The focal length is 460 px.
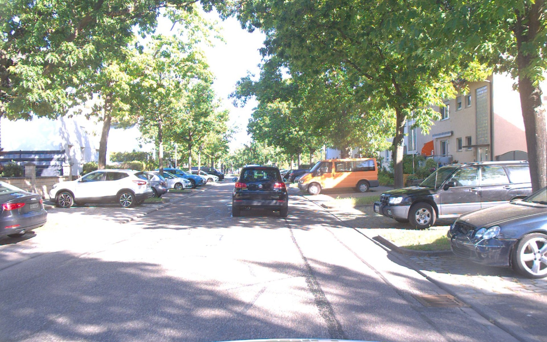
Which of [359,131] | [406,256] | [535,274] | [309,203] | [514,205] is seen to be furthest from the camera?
[359,131]

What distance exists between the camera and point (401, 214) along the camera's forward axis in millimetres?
11583

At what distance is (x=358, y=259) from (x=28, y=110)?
32.5ft

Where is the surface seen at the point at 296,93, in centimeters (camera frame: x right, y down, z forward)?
(128, -490, 3171)

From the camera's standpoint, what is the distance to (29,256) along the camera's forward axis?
8922 mm

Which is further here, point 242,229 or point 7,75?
point 7,75

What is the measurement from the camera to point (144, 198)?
21296 millimetres

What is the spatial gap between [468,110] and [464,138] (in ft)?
6.12

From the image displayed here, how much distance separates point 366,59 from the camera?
1623 cm

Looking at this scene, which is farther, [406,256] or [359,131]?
[359,131]

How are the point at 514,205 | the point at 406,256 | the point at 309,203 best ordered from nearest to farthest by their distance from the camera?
1. the point at 514,205
2. the point at 406,256
3. the point at 309,203

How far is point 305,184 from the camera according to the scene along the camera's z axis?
2757cm

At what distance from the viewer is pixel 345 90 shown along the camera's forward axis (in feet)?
104

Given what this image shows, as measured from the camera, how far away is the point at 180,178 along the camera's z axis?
3524 cm

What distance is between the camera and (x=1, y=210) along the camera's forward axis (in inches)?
386

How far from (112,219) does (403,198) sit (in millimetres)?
9426

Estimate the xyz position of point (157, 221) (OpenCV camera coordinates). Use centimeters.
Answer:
(-377, 159, 1445)

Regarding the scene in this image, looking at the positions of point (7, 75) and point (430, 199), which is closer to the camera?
point (430, 199)

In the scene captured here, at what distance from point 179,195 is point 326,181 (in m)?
8.87

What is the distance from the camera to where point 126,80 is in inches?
900

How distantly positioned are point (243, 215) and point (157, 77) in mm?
16232

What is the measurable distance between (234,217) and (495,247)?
901cm

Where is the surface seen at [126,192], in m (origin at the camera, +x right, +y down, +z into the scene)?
(-6.59, 1.00, 20.02)
